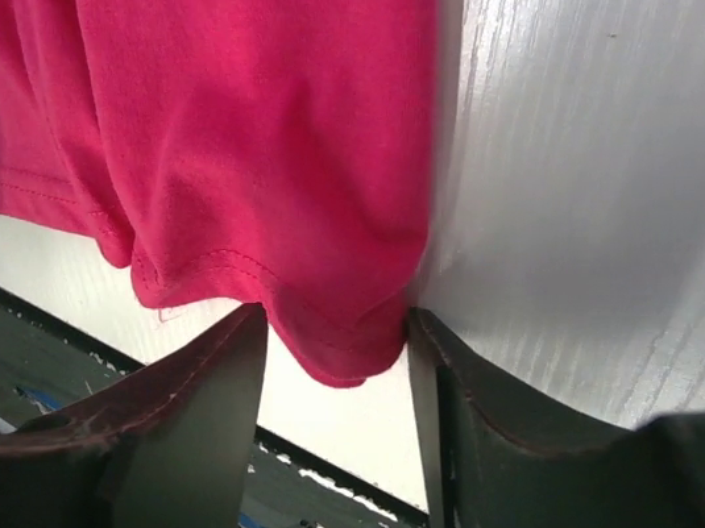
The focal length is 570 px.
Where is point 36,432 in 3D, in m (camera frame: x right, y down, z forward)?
(-0.037, 0.020, 0.067)

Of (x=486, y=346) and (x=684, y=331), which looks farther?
(x=486, y=346)

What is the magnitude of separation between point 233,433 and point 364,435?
81 millimetres

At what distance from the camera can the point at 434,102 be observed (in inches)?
4.55

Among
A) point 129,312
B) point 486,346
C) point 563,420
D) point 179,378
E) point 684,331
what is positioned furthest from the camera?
point 129,312

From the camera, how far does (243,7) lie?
0.385ft

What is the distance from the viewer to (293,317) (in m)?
0.149

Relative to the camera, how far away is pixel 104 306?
240mm

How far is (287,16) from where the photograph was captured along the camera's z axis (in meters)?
0.116

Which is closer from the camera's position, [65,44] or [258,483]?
[65,44]

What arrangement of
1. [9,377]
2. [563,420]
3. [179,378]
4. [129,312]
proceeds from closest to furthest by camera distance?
1. [563,420]
2. [179,378]
3. [129,312]
4. [9,377]

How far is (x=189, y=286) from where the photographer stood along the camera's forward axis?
162 mm

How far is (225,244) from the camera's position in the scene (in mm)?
150

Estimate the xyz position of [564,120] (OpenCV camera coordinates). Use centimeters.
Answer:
(4.0, -2.7, 10.5)

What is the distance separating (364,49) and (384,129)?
1.6cm

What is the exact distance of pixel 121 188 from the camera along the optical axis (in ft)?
0.500

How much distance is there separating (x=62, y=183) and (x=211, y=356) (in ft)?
0.405

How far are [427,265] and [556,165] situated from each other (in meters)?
0.041

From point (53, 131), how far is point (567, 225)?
14.0 cm

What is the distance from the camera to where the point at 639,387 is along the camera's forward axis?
0.126 meters

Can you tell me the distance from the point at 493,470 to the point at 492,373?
0.033 m

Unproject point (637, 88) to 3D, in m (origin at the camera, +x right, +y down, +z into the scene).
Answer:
(0.050, -0.031, 0.096)

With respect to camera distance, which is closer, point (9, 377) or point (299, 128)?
point (299, 128)
